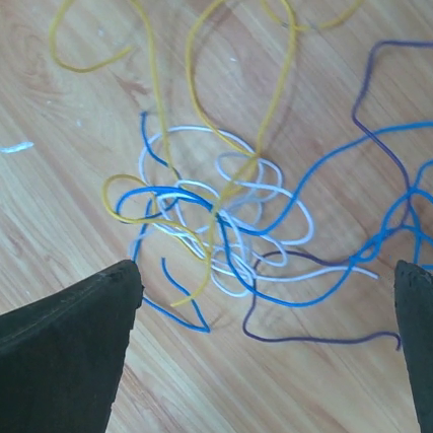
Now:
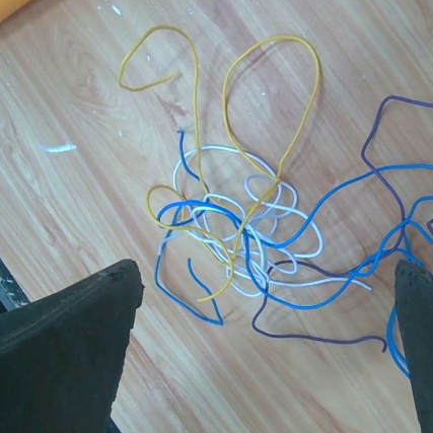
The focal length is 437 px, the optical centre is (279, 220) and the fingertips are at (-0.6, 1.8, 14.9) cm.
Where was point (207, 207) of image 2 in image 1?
[173, 194]
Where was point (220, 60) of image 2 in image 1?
[181, 25]
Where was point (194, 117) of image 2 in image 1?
[156, 95]
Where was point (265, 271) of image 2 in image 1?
[250, 265]
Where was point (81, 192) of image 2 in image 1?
[43, 194]
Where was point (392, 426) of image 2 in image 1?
out of view
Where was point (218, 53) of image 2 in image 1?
[178, 18]
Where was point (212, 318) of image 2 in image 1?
[197, 325]
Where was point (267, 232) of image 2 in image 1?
[250, 220]
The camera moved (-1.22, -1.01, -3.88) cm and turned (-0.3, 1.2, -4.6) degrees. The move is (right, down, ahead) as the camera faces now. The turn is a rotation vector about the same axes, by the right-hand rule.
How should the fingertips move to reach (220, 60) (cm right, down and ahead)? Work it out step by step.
Same point in image 1: (181, 25)
Lens distortion: small
With the camera's turn undone = (181, 25) rotated by (0.3, -1.2, 4.6) degrees = (187, 14)
Shift in y = 14 - 60 = -46 px
Pixels from centre = 14 - 220 = -206 px
Depth = (focal length * move down - pixels from centre * move ahead) / shift = (437 * (-1.01) - (-206) * (-3.88)) / (-46) = (-441.37 - 799.28) / (-46) = -1240.65 / (-46) = 27.0 cm
Right of the camera = (x - centre x) * depth / focal length = (220 - 279) * 27.0 / 437 = -3.6 cm
Down from the camera = (y - centre y) * depth / focal length = (60 - 220) * 27.0 / 437 = -9.9 cm
From the fingertips = (right, down, depth) - fingertips = (-3.6, -9.9, 27.0) - (-0.6, 1.8, 14.9) = (-3.0, -11.7, 12.1) cm
If I closed now, would that point be between the fingertips? no
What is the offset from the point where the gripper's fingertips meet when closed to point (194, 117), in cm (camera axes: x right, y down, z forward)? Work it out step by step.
Same point in image 1: (156, 95)
Lens distortion: small
With the camera's turn undone = (156, 95) rotated by (0.3, -1.2, 4.6) degrees = (156, 82)
Shift in x = 156 - 194 = -38 px
Pixels from centre = 156 - 279 = -123 px
Depth = (focal length * move right - pixels from centre * move ahead) / shift = (437 * (-1.22) - (-123) * (-3.88)) / (-38) = (-533.14 - 477.24) / (-38) = -1010.38 / (-38) = 26.6 cm
Right of the camera = (x - centre x) * depth / focal length = (194 - 279) * 26.6 / 437 = -5.2 cm
Down from the camera = (y - centre y) * depth / focal length = (117 - 220) * 26.6 / 437 = -6.3 cm
From the fingertips = (right, down, depth) - fingertips = (-5.2, -6.3, 26.6) - (-0.6, 1.8, 14.9) = (-4.6, -8.1, 11.7) cm
If I closed now, would that point be between the fingertips? no
